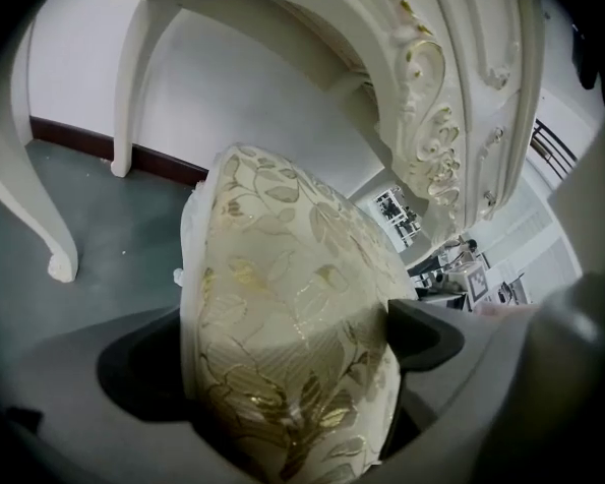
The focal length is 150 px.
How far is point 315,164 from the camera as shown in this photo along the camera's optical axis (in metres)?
0.591

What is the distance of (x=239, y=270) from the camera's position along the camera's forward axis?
7.7cm

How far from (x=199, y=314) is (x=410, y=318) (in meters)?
0.118

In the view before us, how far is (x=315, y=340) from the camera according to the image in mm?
80

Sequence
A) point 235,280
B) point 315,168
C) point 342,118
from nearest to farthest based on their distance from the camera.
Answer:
point 235,280 < point 342,118 < point 315,168

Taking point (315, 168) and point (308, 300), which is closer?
point (308, 300)

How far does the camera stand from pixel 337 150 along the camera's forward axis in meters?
0.555

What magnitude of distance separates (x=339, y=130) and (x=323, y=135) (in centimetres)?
6.0

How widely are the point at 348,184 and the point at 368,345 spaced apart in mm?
726

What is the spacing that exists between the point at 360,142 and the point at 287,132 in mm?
294

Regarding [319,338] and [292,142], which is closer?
[319,338]

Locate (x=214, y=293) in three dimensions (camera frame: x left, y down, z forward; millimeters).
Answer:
(43, 26, 67)

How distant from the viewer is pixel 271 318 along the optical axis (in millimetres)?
74

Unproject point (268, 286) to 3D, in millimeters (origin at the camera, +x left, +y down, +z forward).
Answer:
(18, 24, 80)

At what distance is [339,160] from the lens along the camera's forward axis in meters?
0.591

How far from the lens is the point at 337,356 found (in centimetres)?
8.1

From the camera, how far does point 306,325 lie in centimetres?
8.1

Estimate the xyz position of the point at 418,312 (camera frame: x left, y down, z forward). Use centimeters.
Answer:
(-7.1, 4.4, 7.9)

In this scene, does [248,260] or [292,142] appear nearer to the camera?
[248,260]

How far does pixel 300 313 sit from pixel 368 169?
733 millimetres

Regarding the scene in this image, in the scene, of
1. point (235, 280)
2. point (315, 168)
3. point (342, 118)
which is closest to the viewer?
point (235, 280)

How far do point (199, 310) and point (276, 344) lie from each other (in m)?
0.041

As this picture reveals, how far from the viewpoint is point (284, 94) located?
1.122ft
